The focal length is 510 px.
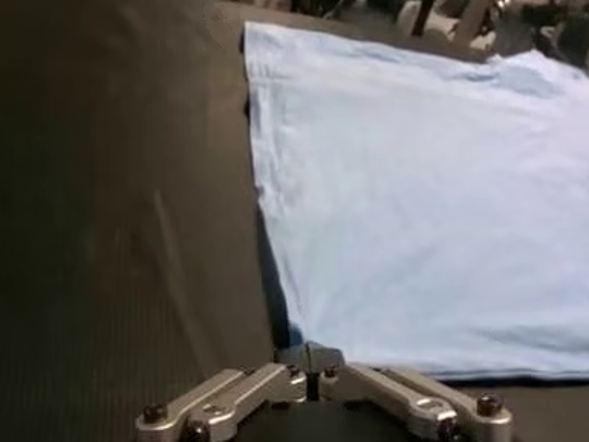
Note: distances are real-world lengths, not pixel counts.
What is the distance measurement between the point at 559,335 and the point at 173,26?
0.422 metres

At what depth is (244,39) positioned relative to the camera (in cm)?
50.3

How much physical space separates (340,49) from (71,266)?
38.6 cm

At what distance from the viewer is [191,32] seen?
491 millimetres

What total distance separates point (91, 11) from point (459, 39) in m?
1.606

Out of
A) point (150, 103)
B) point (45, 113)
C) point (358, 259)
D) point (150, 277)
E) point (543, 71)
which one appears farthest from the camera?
point (543, 71)

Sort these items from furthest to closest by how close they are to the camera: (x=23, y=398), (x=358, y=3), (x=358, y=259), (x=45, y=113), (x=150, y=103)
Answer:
1. (x=358, y=3)
2. (x=150, y=103)
3. (x=45, y=113)
4. (x=358, y=259)
5. (x=23, y=398)

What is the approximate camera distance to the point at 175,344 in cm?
22.6

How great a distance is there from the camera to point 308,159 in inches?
14.26

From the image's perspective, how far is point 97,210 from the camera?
27.9 centimetres

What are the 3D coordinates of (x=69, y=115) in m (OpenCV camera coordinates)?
(-0.154, -0.072, 0.341)

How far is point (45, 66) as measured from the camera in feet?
1.251

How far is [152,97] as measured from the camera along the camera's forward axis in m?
0.384

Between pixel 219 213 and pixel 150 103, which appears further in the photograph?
pixel 150 103

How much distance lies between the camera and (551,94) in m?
0.588

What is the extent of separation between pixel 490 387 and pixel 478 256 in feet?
0.303

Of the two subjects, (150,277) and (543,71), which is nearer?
(150,277)

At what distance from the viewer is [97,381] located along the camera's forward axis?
204mm

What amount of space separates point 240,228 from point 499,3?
2.026 meters

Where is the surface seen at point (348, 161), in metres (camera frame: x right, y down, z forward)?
(0.039, -0.044, 0.373)

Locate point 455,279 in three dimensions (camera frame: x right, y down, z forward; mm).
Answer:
(96, 35, 301)

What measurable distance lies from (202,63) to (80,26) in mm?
113

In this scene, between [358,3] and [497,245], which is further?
[358,3]
